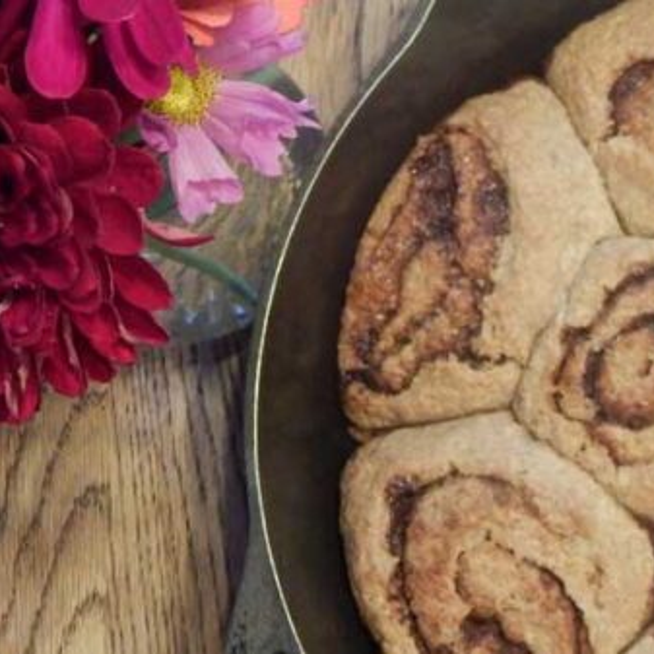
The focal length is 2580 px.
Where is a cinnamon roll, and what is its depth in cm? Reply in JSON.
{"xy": [466, 261], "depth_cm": 63.5}
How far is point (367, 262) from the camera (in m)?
0.646
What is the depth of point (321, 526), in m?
0.655
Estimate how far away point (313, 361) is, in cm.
65.4
